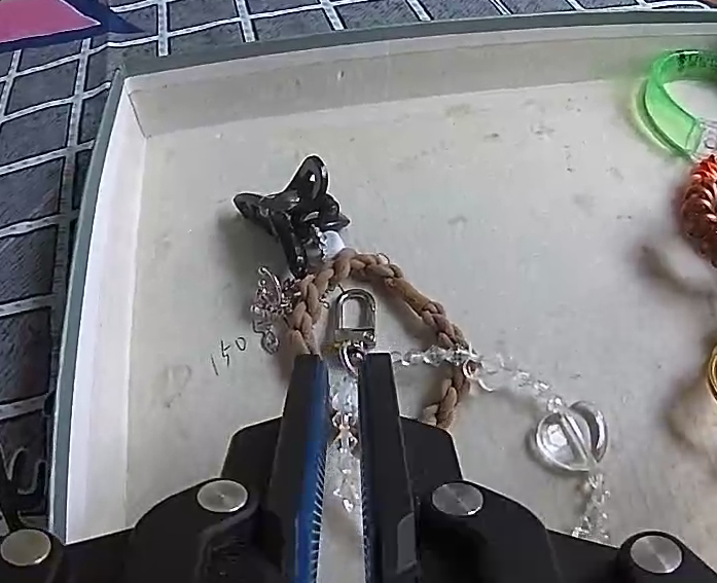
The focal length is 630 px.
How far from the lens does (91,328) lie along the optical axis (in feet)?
0.53

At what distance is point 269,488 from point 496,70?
0.689ft

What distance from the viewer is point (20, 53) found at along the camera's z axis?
295 mm

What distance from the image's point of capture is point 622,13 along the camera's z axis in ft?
0.77

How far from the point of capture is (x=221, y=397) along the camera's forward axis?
0.573 ft

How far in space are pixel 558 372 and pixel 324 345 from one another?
6.7 cm

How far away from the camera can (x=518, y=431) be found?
164 millimetres

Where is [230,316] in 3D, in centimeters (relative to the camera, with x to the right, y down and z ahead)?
(-3.9, 0.8, 19.0)

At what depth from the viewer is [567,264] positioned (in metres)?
0.20

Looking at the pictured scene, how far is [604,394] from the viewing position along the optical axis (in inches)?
6.66

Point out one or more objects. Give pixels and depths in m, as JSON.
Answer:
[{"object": "tray", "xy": [108, 166], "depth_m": 0.196}]

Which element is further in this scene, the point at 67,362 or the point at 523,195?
the point at 523,195

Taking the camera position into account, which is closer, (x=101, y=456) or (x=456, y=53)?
(x=101, y=456)

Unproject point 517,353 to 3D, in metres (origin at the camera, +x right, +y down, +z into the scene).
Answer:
(0.046, 0.018, 0.179)

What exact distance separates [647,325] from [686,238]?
0.04 meters

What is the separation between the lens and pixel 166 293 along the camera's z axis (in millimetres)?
197

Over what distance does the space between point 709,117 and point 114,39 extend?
0.29 m
